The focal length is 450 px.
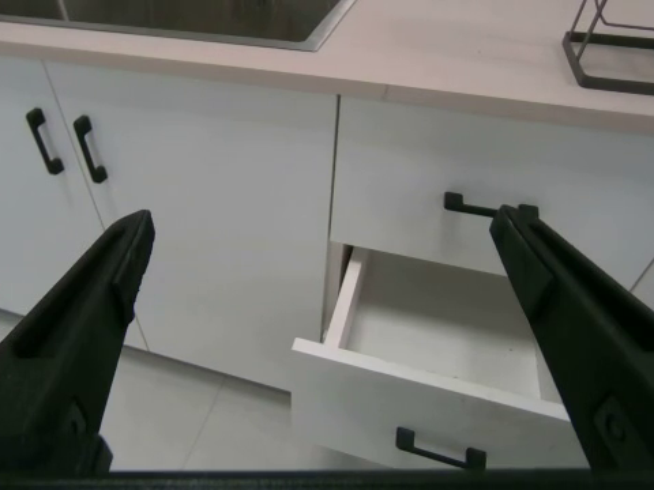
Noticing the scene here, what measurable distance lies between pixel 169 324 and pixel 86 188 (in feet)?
1.020

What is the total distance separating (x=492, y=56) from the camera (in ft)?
1.763

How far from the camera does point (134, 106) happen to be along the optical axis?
55.6cm

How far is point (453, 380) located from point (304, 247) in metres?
0.273

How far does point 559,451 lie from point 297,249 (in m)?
0.396

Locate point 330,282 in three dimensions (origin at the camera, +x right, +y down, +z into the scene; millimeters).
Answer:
(4, 58, 682)

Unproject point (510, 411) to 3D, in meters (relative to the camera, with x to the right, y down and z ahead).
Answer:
(0.187, 0.172, 0.465)

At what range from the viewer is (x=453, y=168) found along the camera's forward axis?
0.518 m

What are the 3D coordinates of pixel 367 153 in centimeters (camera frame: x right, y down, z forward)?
(4.6, -10.8, 52.9)

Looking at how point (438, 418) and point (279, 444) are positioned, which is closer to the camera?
point (438, 418)

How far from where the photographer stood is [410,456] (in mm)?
578

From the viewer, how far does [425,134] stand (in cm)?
50.0

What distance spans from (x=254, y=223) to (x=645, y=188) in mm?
463

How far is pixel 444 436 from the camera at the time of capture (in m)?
0.526

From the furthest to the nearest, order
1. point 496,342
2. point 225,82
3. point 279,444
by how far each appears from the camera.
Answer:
point 279,444 → point 496,342 → point 225,82

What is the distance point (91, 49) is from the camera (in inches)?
19.94

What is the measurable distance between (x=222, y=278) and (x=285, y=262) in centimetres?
12.6

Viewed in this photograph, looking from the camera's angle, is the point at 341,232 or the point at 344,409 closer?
the point at 344,409

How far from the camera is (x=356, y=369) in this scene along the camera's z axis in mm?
487

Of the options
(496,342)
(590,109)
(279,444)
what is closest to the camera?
(590,109)

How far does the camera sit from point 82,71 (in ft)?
1.770

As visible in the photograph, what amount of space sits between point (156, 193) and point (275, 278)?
222mm

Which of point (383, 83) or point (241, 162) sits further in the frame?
point (241, 162)
